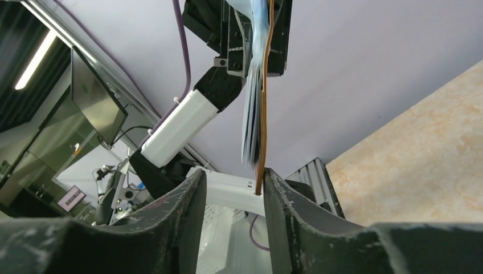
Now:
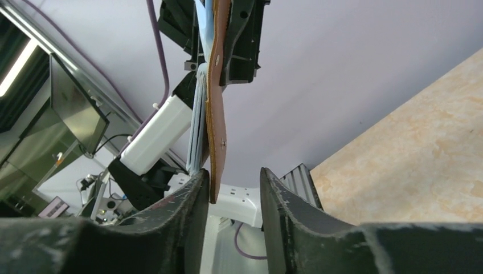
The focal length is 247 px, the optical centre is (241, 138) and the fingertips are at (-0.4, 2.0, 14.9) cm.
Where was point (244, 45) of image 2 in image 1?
[276, 37]
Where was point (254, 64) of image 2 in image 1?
[285, 57]
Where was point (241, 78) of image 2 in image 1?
[272, 71]
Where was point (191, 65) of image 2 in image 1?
[220, 61]
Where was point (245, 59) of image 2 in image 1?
[277, 52]
